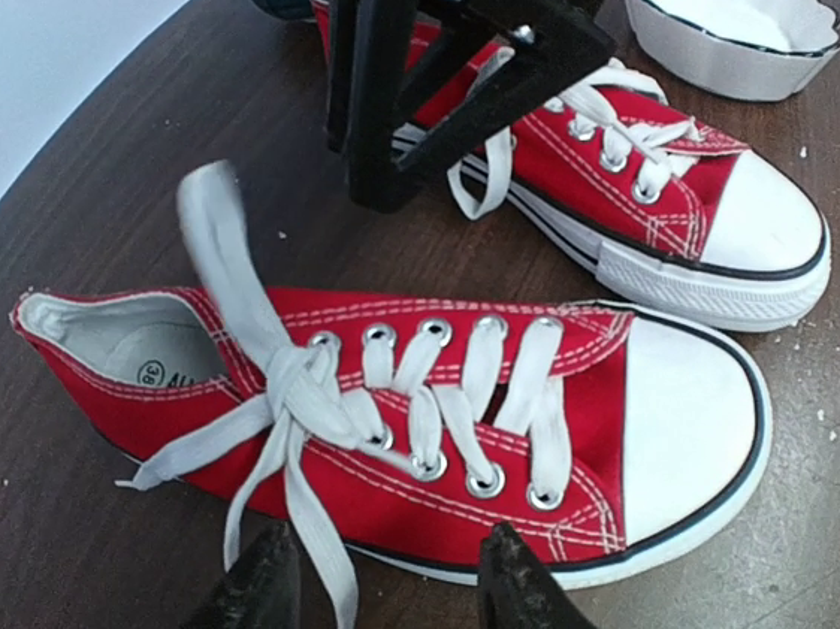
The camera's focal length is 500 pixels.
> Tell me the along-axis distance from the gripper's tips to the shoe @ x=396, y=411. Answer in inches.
1.8
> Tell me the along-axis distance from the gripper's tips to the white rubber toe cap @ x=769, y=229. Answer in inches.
2.6
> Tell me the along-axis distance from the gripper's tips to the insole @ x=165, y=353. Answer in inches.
3.7
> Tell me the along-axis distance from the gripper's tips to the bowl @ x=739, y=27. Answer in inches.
8.7
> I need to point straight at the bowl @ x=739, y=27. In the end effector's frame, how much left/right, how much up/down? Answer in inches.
8.8 right, 5.5 up
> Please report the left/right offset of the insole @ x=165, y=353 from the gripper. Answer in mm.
88 left
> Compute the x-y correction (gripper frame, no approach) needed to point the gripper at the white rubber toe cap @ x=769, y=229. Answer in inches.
5.0 right, 1.9 up
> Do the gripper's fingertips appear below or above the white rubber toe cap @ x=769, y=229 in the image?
below
